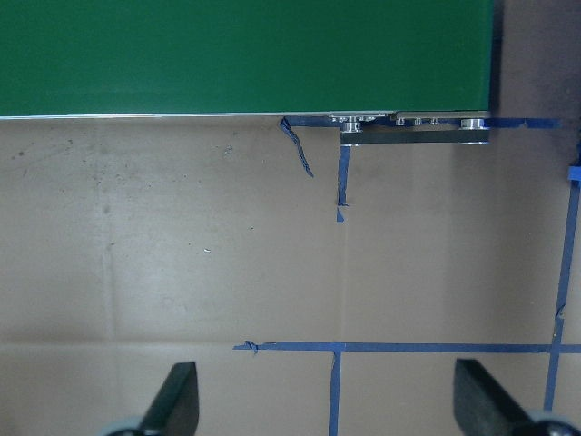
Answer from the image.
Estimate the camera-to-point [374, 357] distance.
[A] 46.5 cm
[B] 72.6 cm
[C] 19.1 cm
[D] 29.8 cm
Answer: A
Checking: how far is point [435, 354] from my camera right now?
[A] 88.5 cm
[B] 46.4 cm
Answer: B
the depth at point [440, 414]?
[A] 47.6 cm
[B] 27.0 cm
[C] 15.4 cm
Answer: A
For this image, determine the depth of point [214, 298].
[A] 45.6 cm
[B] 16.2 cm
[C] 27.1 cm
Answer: A
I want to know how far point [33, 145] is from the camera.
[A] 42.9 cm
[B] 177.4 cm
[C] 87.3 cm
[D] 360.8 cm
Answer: A
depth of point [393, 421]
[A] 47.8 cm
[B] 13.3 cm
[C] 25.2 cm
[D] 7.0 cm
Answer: A
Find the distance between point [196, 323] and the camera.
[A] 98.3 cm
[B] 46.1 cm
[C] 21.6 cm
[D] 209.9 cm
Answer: B
